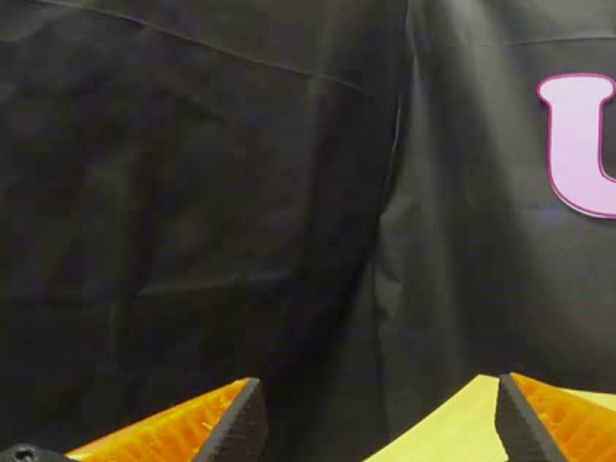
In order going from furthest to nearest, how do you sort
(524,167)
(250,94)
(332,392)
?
(332,392) > (524,167) > (250,94)

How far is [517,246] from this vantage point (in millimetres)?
819

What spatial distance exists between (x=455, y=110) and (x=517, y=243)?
1.089 ft

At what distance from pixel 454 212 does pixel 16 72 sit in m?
0.811

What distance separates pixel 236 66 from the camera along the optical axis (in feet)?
2.020

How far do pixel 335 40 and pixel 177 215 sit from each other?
17.36 inches

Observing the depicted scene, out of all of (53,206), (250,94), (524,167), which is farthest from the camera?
(524,167)

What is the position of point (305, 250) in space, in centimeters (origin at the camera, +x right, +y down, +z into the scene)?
(-0.6, 3.7, 76.1)

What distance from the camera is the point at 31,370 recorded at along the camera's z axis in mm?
457

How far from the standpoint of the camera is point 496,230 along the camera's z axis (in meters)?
0.844

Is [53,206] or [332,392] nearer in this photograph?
[53,206]

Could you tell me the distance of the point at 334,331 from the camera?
891 mm

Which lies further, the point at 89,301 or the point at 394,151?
the point at 394,151

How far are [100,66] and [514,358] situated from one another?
907 mm

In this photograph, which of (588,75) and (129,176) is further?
(588,75)

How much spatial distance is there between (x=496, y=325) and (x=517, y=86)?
0.543 m

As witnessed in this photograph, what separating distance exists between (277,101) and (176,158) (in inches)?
7.85

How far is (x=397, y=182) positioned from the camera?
36.50 inches

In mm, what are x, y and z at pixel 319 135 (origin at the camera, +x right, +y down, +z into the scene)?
(17, -179, 750)

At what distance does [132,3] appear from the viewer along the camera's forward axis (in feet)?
1.598

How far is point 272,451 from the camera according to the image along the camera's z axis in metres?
0.783

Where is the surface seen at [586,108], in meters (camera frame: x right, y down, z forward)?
(0.502, -0.240, 0.702)

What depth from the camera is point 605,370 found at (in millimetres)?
716
